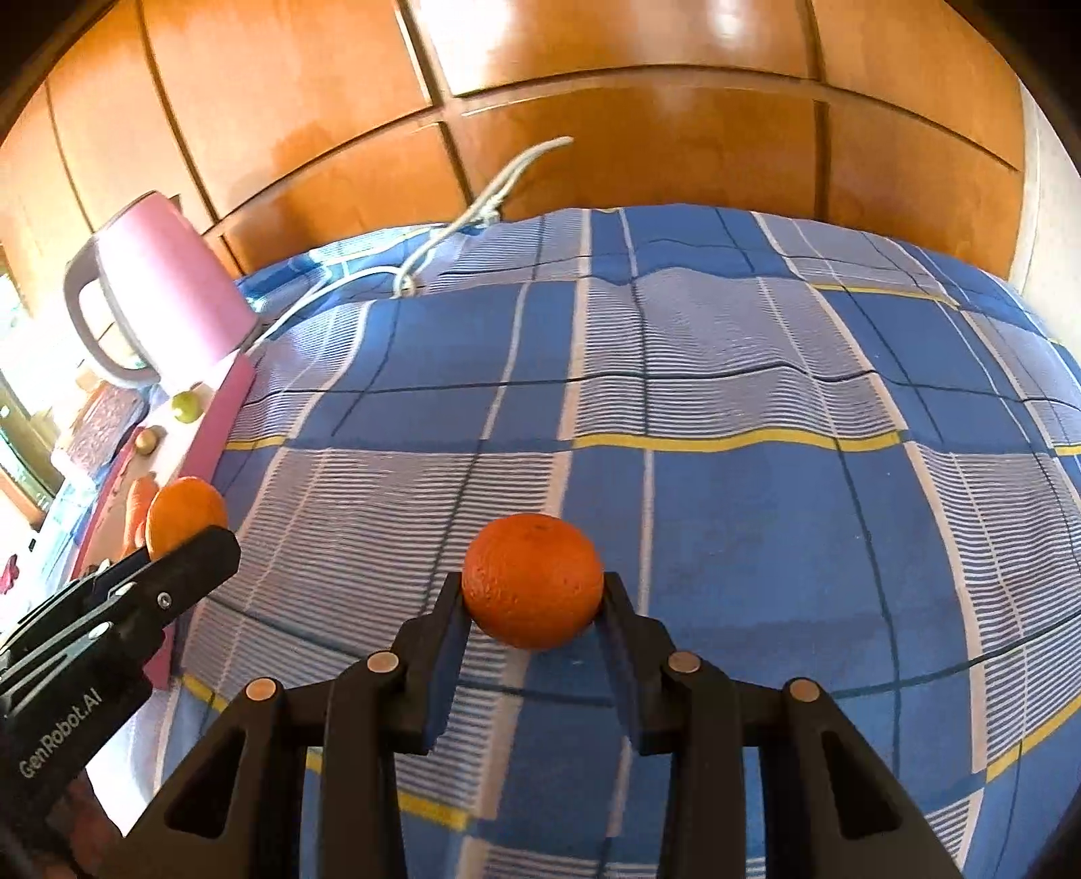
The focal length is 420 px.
What does the tangerine seen at x=531, y=572 measure across (cm)? Tell me briefly.
Answer:
Something like 3.6 cm.
From this vantage point, how far off is the tangerine seen at x=531, y=572 (cm)? Tell me briefly.
Answer:
Somewhere near 9.8 cm.
